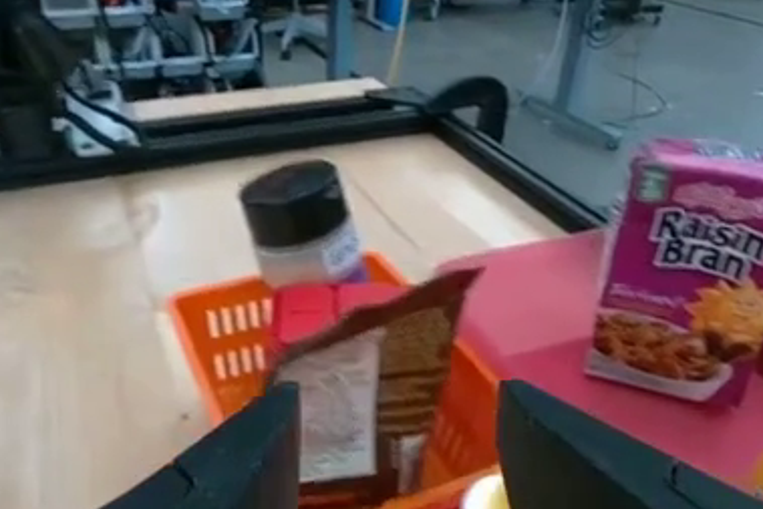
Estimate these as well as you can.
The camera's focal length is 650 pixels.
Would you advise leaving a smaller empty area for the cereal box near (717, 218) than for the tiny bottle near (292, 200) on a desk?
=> no
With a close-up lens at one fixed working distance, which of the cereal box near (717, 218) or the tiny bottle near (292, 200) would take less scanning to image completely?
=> the tiny bottle
